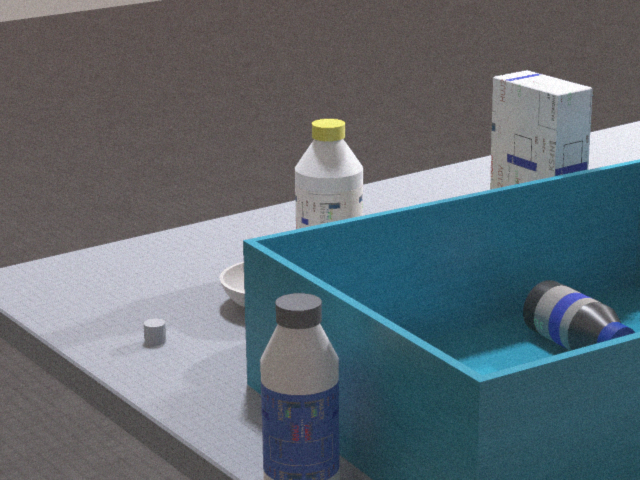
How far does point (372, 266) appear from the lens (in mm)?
1212

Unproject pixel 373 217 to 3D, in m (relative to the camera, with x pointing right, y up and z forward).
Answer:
(0.042, 0.018, 1.199)

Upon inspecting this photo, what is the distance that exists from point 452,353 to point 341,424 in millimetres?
195

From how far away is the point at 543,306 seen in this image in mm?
1237

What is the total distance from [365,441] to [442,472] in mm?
93

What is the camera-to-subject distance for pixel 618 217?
1.337 m

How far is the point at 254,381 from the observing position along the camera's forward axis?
3.863 feet

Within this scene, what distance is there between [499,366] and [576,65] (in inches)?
153.44

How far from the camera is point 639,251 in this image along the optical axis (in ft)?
4.454

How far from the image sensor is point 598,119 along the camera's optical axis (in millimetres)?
4345

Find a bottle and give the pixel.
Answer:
(300, 395)

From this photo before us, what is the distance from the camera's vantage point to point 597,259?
1.339 meters

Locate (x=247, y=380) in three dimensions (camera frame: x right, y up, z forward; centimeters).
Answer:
(-5.7, -11.0, 118.8)

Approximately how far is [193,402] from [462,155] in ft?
9.568

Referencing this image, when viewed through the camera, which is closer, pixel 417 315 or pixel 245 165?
pixel 417 315

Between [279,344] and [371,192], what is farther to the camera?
[371,192]

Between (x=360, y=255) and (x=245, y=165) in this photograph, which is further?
(x=245, y=165)

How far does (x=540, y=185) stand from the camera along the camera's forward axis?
50.38 inches
